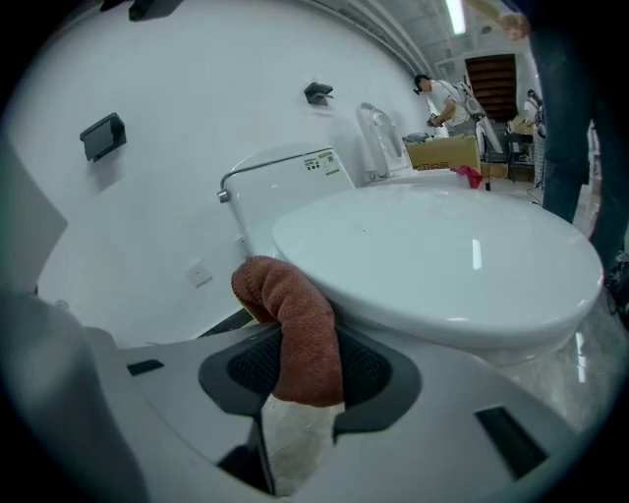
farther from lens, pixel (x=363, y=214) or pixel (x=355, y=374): pixel (x=363, y=214)
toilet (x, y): (x=441, y=245)
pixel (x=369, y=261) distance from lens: 10.2 cm
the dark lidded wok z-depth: not in the image
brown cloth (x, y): (x=292, y=323)
